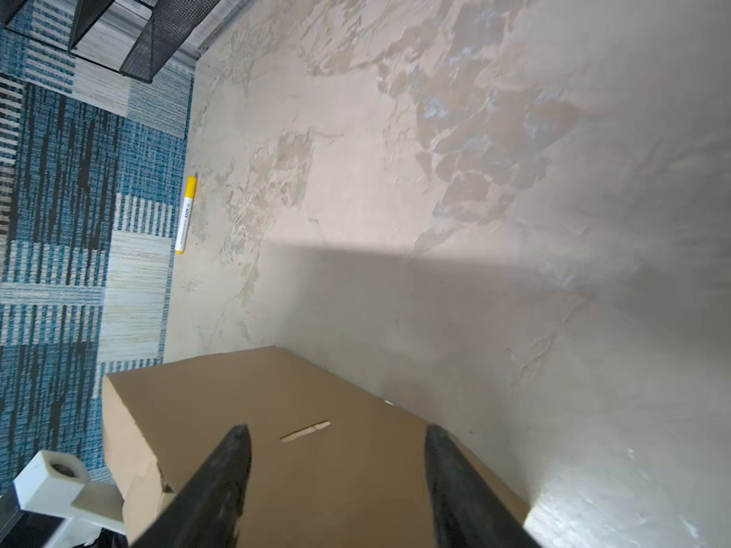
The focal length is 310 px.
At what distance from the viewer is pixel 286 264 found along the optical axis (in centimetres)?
34.3

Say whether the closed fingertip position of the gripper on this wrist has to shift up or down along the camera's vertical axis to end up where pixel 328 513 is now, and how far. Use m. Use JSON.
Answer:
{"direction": "down", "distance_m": 0.049}

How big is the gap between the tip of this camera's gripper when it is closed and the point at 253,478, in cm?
8.1

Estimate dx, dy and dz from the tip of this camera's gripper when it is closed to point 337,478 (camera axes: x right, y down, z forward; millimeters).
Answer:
(-6, 47, 62)

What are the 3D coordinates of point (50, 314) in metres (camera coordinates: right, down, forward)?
(-0.593, 0.072, 0.520)

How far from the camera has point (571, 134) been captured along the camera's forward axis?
0.179 meters

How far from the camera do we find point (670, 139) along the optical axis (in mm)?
155

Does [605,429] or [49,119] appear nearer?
[605,429]

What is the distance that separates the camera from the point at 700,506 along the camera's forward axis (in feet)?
0.467

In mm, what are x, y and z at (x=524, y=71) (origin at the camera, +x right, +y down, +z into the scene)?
(95, -114, 196)

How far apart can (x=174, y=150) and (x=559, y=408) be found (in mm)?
780

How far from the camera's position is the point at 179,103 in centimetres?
64.3

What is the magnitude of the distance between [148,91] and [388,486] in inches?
31.04

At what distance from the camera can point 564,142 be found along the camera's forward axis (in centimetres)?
18.1

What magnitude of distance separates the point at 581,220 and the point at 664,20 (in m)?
0.091

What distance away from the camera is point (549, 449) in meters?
0.175

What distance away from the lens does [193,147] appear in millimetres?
575

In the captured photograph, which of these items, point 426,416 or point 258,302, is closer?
point 426,416

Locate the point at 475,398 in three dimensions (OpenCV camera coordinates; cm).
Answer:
(6.7, 7.3, 20.1)

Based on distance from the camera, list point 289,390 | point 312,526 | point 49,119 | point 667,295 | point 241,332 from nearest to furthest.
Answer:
1. point 312,526
2. point 667,295
3. point 289,390
4. point 241,332
5. point 49,119

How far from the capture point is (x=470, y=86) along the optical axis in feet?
0.713

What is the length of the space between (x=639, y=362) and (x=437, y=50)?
8.73 inches

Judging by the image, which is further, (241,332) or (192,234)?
(192,234)

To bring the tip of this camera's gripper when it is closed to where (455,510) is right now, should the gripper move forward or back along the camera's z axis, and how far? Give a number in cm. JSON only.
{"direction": "back", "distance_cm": 1.9}

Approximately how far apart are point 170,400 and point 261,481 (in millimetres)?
99

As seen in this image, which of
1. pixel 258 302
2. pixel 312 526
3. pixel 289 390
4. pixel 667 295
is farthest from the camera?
pixel 258 302

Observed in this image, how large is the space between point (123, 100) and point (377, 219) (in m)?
0.649
